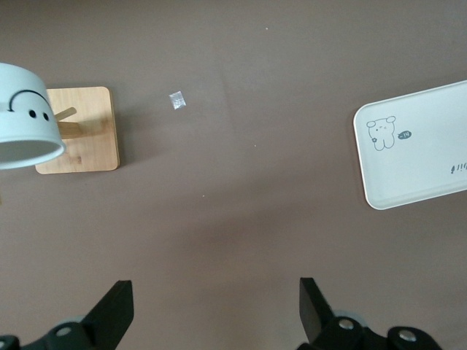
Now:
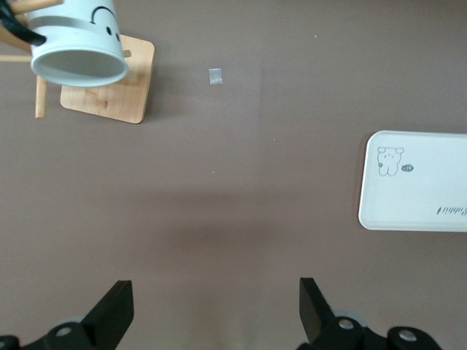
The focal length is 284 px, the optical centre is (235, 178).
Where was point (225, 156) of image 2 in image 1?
[210, 176]
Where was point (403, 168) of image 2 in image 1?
[400, 137]
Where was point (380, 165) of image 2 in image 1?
[374, 140]
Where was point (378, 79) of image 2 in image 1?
[346, 53]
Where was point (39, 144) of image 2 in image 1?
[29, 215]
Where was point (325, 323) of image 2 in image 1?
on the gripper
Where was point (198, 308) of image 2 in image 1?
[229, 333]
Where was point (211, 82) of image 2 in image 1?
[175, 107]
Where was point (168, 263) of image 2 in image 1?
[185, 296]
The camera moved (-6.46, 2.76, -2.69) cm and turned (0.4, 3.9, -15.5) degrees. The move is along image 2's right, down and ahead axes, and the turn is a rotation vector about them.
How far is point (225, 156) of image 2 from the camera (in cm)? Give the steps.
Same point in image 1: (210, 176)
Lens distortion: small
Corrected for the turn = (210, 176) rotated by (-0.4, -3.9, 15.5) degrees = (192, 169)
Shift in x = 192 − 225 = -33 px
Pixels from centre = 192 − 235 = -43 px
Depth = (focal length × move right − pixels from centre × move ahead) ÷ shift = (284 × (-6.46) − (-43) × (-2.69)) ÷ (-33) = (-1834.64 − 115.67) ÷ (-33) = -1950.31 ÷ (-33) = 59.1 cm
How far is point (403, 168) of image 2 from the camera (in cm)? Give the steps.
Same point in image 1: (400, 137)
Lens distortion: small
Corrected for the turn = (400, 137) rotated by (-0.4, -3.9, 15.5) degrees = (380, 182)
Shift in x = 380 − 403 = -23 px
Pixels from centre = 380 − 235 = 145 px
Depth = (focal length × move right − pixels from centre × move ahead) ÷ shift = (284 × (-6.46) − 145 × (-2.69)) ÷ (-23) = (-1834.64 − (-390.05)) ÷ (-23) = -1444.59 ÷ (-23) = 62.8 cm
